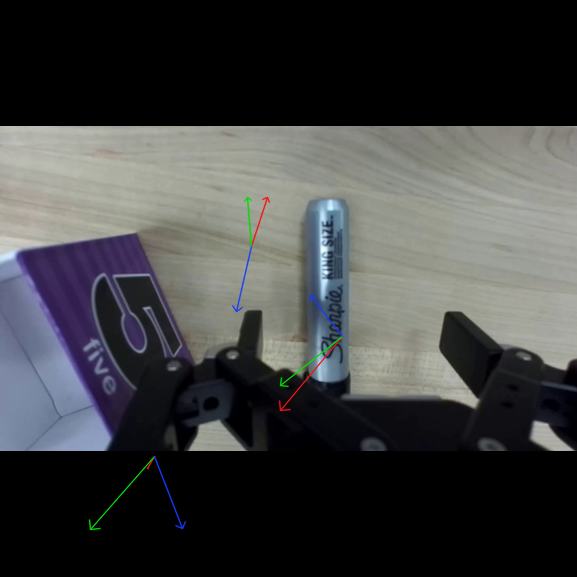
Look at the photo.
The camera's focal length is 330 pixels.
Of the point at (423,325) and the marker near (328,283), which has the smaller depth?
The marker near (328,283).
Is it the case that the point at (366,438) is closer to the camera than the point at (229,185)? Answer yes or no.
Yes.
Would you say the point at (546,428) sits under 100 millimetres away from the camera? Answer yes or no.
No.
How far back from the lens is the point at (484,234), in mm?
Roughly 178 millimetres.
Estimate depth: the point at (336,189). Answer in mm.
Roughly 169 millimetres.
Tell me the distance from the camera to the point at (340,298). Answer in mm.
Roughly 163 millimetres.
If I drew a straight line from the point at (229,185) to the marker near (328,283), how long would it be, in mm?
Roughly 69 millimetres.
